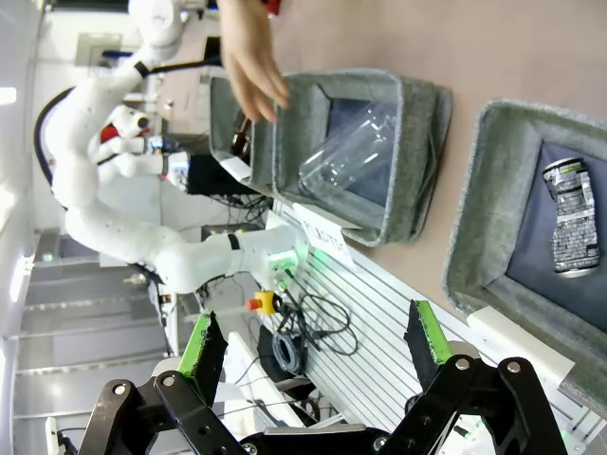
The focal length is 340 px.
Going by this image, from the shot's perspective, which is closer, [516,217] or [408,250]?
[516,217]

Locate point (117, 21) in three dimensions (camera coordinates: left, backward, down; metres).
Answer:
(2.657, -3.781, -3.034)

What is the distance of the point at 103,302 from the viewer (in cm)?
378.9

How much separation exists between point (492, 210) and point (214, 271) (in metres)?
0.72

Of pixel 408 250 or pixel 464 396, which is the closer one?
pixel 464 396

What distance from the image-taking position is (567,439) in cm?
36.8

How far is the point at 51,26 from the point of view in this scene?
330.5 cm

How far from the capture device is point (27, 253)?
3.83 metres

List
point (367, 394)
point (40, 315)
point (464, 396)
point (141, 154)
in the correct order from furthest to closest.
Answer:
point (40, 315) > point (141, 154) > point (367, 394) > point (464, 396)

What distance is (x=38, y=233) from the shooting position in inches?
168.18

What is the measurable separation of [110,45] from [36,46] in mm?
1173

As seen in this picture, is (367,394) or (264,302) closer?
(367,394)

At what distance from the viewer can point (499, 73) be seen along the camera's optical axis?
1.121 ft

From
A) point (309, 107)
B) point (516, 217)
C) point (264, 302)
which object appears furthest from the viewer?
point (264, 302)

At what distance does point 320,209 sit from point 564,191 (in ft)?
1.21

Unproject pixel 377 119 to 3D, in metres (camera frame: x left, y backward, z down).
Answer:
(-0.115, -0.516, -0.179)

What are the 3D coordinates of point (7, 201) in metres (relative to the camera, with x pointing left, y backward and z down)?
(3.359, -2.891, -0.371)

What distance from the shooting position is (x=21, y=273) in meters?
3.56

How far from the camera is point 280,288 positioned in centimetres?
102.5

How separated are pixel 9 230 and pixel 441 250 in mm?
4776

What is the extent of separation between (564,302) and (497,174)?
0.16 meters

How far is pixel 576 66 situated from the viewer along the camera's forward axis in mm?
258

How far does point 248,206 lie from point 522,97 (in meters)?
1.90
